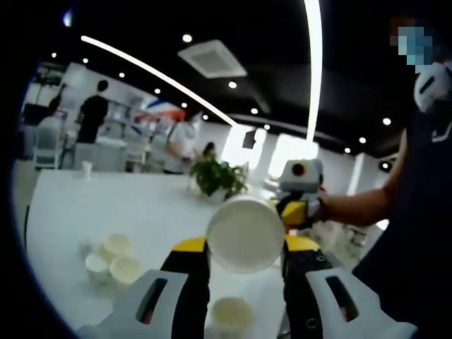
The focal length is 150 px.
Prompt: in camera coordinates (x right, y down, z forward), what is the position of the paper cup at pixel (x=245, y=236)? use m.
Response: 0.003, 0.040, 0.091

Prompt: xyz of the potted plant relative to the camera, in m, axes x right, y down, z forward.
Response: -0.153, 0.017, 0.865

